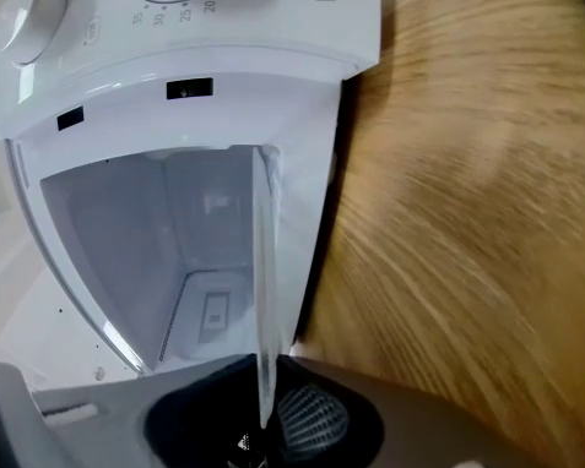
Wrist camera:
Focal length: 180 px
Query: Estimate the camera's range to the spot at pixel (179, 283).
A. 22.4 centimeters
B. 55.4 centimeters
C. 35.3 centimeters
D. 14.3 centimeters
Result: C
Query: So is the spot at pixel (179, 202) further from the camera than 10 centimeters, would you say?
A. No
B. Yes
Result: B
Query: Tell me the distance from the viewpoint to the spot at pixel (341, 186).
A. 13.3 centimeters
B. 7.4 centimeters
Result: A
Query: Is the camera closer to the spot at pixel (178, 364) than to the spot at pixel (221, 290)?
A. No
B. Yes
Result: B
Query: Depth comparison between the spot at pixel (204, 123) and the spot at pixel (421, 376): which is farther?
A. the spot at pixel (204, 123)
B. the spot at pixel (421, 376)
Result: A
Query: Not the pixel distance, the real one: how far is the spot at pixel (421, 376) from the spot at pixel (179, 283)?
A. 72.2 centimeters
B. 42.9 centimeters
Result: B
